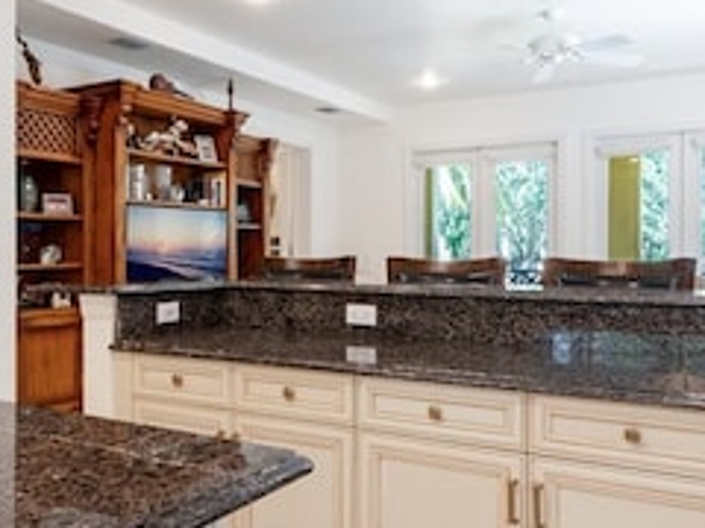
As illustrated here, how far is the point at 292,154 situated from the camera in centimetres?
835

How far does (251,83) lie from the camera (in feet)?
21.9

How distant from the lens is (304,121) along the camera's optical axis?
835 cm

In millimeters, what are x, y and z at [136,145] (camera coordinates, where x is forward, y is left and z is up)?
(5409, 1531, 829)

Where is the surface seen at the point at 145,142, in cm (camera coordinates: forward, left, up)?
(549, 149, 86)

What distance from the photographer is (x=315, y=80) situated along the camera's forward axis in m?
7.16

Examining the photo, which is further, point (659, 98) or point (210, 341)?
point (659, 98)

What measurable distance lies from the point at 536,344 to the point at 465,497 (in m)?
0.62

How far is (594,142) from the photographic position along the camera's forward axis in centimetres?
784

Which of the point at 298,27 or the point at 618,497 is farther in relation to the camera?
the point at 298,27

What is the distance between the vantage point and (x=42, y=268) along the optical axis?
16.1 ft

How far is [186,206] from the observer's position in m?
5.90

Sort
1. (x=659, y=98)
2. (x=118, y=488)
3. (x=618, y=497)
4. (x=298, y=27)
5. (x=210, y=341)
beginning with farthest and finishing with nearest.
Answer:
(x=659, y=98)
(x=298, y=27)
(x=210, y=341)
(x=618, y=497)
(x=118, y=488)

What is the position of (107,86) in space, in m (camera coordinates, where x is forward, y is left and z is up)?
(5.00, 1.61, 1.15)

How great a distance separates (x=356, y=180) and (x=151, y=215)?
364 cm

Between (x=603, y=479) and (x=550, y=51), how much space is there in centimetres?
391

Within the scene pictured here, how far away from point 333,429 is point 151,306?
2.96 feet

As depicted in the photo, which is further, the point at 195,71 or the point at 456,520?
the point at 195,71

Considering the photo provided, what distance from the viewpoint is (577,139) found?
25.9 ft

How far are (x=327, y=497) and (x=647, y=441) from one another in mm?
874

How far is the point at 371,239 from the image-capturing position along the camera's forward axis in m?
8.75

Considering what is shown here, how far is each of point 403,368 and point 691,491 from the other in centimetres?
71

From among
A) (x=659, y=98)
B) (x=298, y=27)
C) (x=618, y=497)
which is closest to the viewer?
(x=618, y=497)
